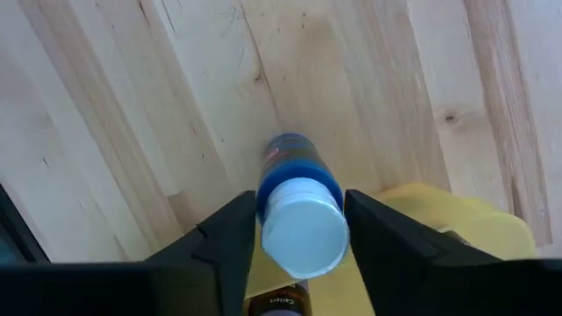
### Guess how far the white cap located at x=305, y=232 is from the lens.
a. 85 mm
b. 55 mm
a.

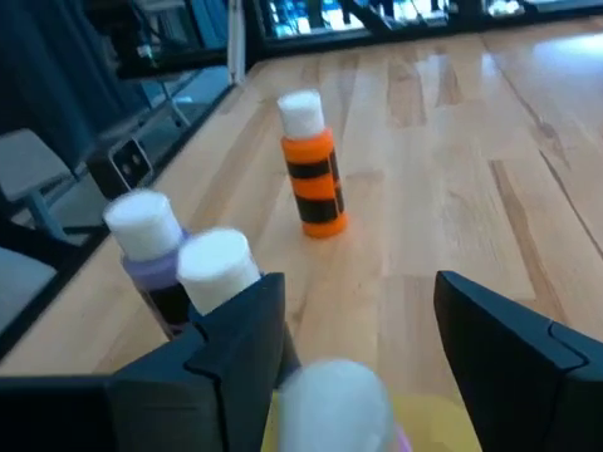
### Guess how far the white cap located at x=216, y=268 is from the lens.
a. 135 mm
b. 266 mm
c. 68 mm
a.

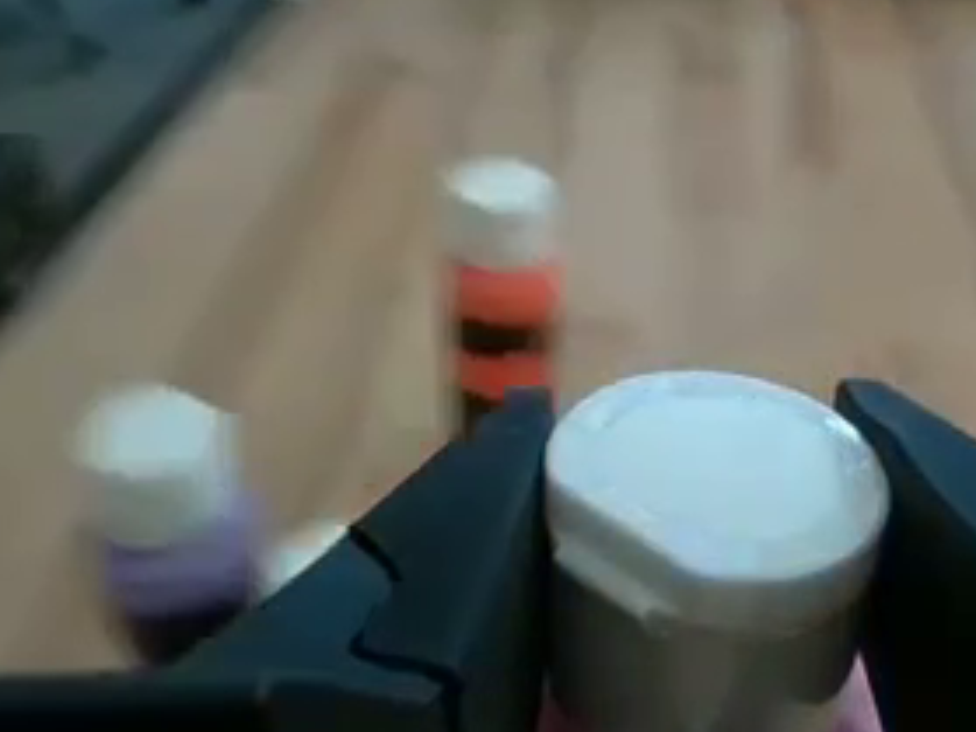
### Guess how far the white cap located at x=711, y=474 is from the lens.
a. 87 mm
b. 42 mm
a.

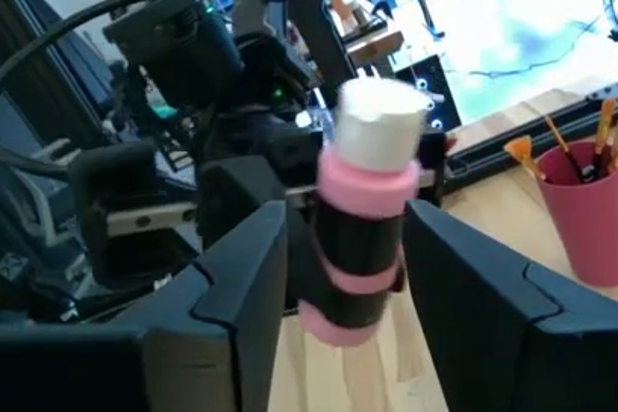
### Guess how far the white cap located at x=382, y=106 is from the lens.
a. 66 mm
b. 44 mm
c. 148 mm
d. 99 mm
c.

